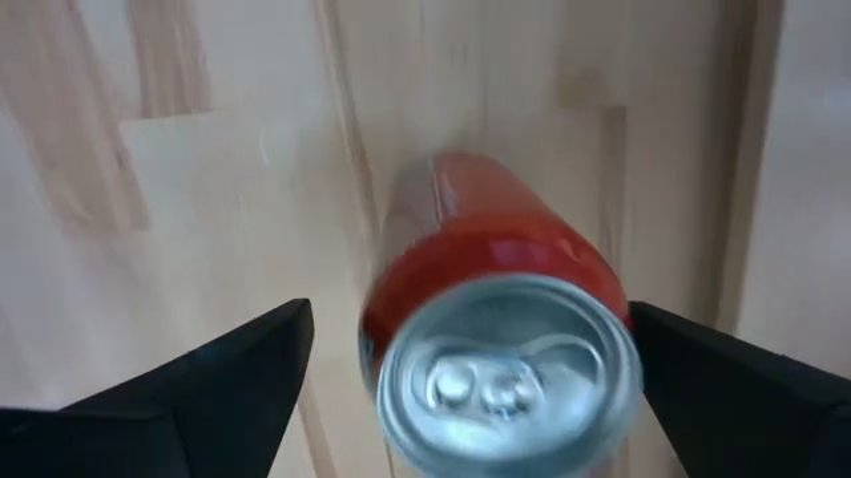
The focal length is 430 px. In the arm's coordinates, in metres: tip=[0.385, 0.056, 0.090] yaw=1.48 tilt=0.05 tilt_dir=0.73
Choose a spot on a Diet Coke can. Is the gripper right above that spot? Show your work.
Diet Coke can: pixel (500, 365)
Spot straight below the gripper: (469, 318)
Gap right in the picture ≈ 0.004 m
Gap up in the picture ≈ 0.000 m
Picture right, in the arm's axes = (cos(yaw), sin(yaw)) = (cos(1.48), sin(1.48)) = (0.091, 0.996)
Picture up, in the arm's axes = (-sin(yaw), cos(yaw)) = (-0.996, 0.091)
Move = gap right · picture right + gap up · picture up = 0.004 · (0.091, 0.996) + 0.000 · (-0.996, 0.091) = (0.000, 0.004) m
New position = tip + move = (0.385, 0.056) + (0.000, 0.004) = (0.385, 0.060) m
Length of the move = √(0.000² + 0.004²) = 0.004 m
Lined up (within 0.02 m)? 0.004 < 0.02, so yes
